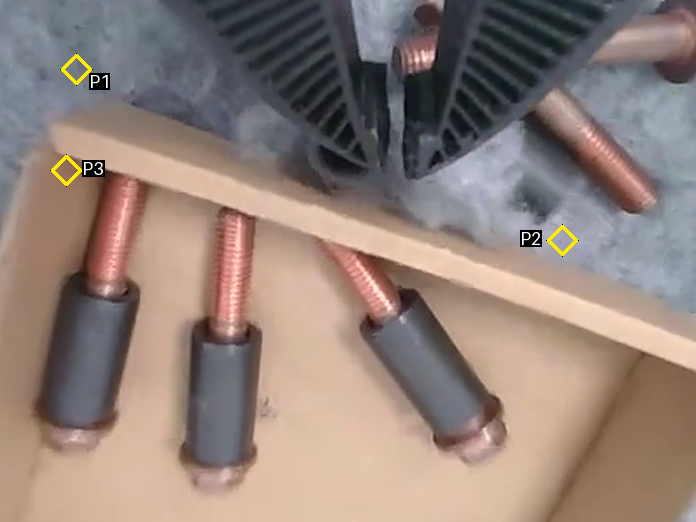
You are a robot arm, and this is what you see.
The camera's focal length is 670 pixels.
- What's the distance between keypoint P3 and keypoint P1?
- 3.5cm
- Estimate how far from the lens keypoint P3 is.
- 13.8cm
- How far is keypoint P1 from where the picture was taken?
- 15.9cm
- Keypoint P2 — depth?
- 18.1cm
